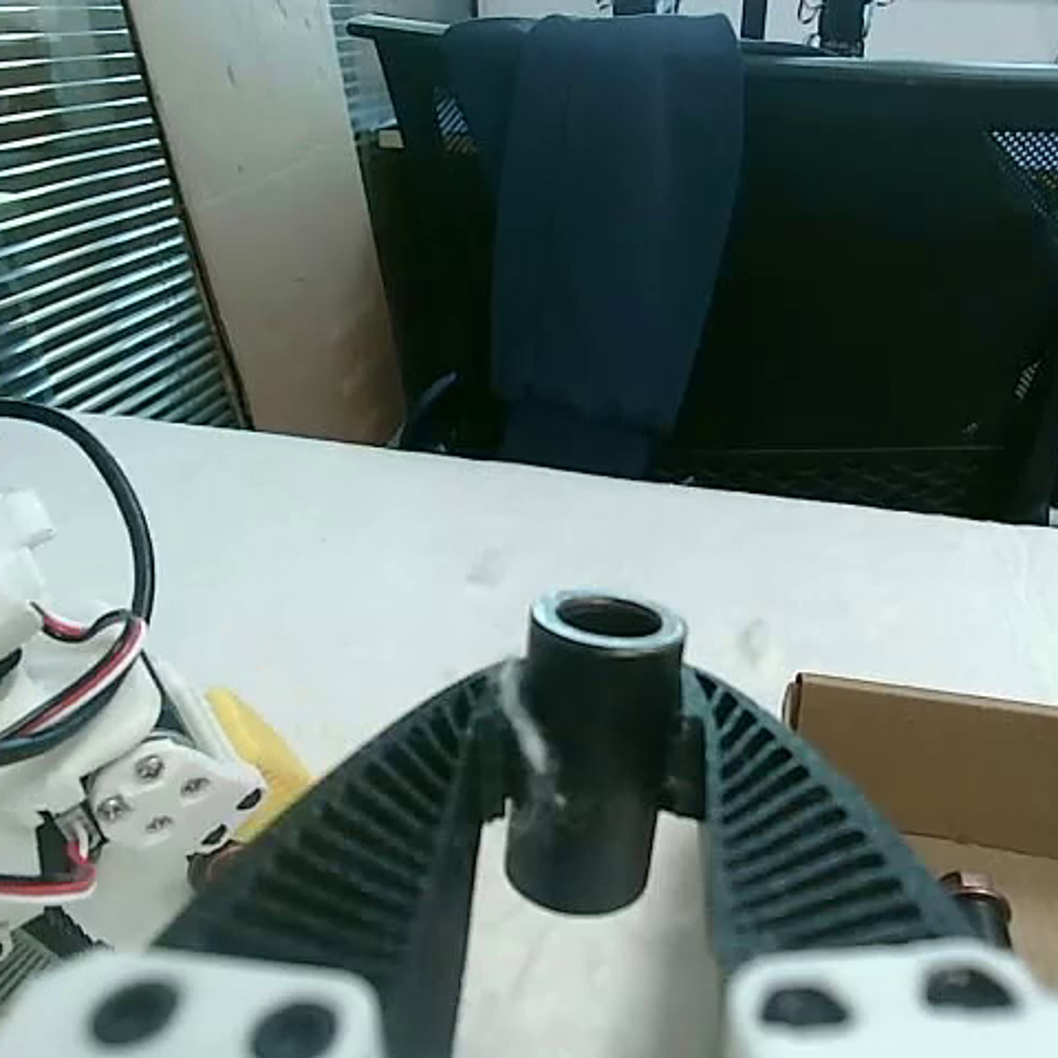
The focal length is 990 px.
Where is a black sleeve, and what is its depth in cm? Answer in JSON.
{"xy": [598, 763], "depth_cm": 12.4}
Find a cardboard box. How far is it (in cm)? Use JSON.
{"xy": [1050, 772], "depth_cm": 28.0}
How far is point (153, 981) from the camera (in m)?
0.076
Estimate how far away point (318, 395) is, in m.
1.533
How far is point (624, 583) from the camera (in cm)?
42.1
